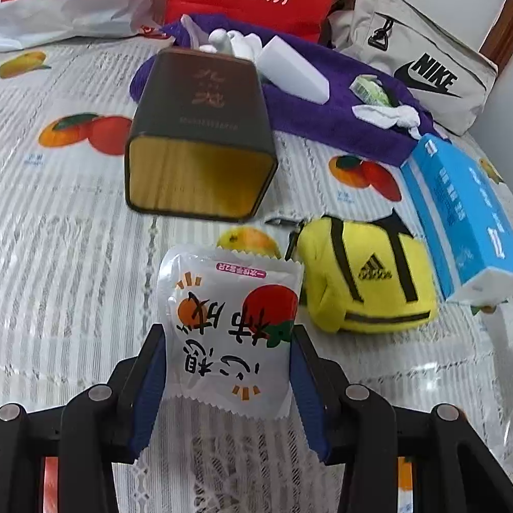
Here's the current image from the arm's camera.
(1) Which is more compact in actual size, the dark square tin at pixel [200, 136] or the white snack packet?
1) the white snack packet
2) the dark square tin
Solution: 1) the white snack packet
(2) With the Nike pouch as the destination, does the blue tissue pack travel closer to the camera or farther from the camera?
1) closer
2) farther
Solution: 2) farther
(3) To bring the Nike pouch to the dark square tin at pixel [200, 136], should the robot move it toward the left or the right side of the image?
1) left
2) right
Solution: 1) left
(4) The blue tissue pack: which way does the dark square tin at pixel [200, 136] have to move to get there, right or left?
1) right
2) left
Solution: 1) right
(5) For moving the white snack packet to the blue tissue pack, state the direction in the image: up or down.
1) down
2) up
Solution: 2) up
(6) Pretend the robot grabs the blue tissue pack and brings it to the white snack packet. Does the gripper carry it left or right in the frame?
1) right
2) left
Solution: 2) left
